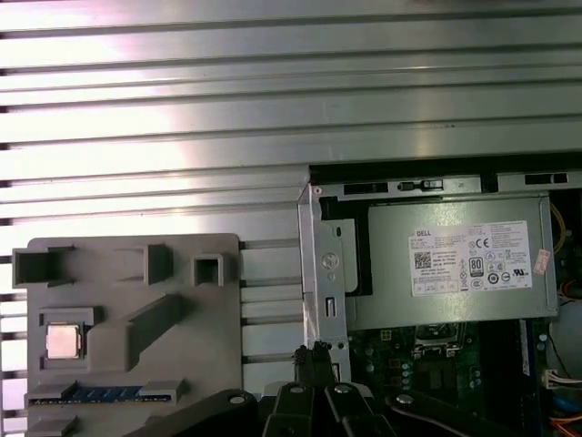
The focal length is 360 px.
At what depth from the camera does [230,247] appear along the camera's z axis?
37.5 centimetres

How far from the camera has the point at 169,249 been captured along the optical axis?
1.226 ft

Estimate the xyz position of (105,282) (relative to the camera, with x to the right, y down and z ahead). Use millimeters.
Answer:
(-192, 62, 369)

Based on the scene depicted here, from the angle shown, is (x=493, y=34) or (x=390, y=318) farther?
(x=493, y=34)

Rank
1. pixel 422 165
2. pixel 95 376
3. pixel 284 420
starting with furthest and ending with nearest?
pixel 95 376 → pixel 422 165 → pixel 284 420

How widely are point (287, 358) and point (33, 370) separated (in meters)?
0.26

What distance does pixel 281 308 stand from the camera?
0.38 meters

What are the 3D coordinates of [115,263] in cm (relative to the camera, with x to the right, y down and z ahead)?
(-18.1, 4.2, 37.0)

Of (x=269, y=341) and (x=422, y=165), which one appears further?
(x=269, y=341)

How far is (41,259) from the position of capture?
0.36 m

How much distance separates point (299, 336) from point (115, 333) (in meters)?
0.20

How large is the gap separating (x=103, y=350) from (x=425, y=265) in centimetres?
21.2

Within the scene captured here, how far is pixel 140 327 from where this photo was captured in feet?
0.85

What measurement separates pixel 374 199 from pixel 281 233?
178mm

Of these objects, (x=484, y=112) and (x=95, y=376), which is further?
(x=484, y=112)

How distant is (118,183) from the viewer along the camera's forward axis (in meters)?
0.38

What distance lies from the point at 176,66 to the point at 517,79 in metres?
0.38

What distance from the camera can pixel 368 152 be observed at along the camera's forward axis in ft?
1.27

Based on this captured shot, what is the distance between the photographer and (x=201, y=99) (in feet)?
1.26

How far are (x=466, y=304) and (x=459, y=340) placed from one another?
6.38 inches

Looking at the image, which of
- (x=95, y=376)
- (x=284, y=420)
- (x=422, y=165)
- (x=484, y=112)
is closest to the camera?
(x=284, y=420)

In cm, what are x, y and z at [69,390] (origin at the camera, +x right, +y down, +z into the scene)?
(-22.1, 16.6, 35.4)

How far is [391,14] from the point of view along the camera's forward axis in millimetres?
393
